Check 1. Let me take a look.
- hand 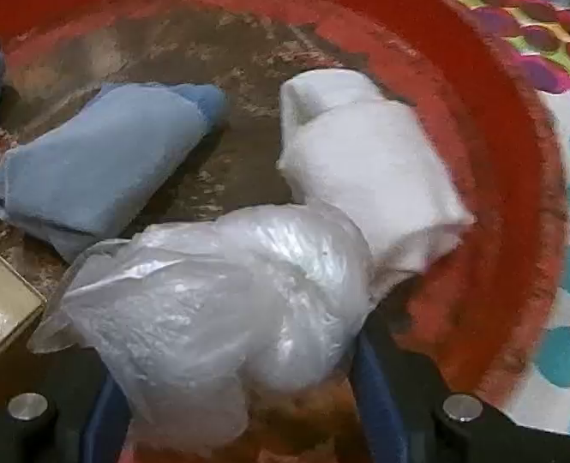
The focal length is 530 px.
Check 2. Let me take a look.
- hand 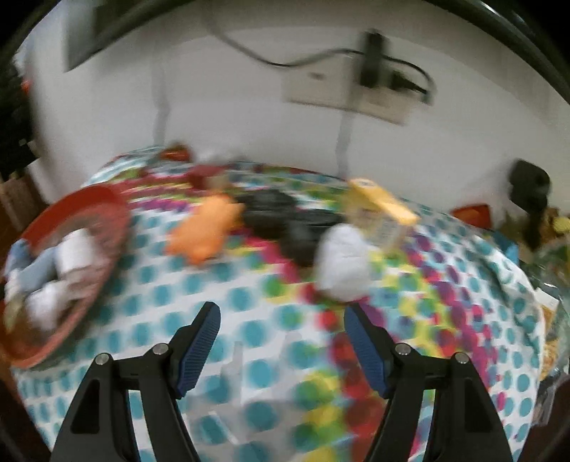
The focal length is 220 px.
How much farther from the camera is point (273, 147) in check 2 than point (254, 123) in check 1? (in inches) 3.9 inches.
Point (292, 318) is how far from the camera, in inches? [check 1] About 4.0 inches.
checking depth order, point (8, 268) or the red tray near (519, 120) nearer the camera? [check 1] Point (8, 268).
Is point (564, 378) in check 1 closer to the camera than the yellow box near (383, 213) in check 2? Yep.
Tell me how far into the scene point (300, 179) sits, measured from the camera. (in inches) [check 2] About 12.7 inches.
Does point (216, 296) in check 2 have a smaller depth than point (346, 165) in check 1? Nope.
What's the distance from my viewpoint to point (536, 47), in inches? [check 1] About 10.5 inches.
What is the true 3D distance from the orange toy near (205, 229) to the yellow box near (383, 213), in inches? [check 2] About 6.9 inches.
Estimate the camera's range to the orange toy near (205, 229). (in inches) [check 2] About 7.5 inches.
